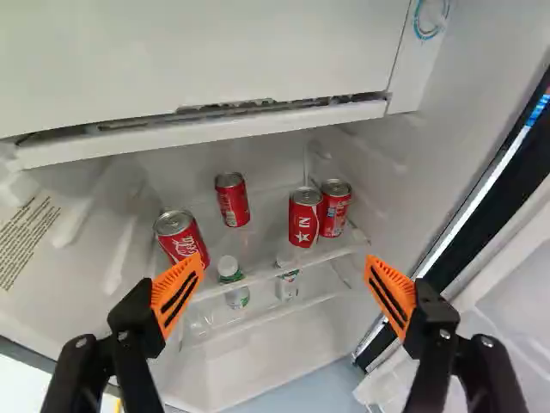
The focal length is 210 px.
width (the larger-looking red can at [304, 201]) (centimeters): 5
the larger-looking red can at [304, 201] actual length (centimeters): 11
3D distance between the fridge at [132, 101] and the small bottle at [237, 298] (centimeters): 41
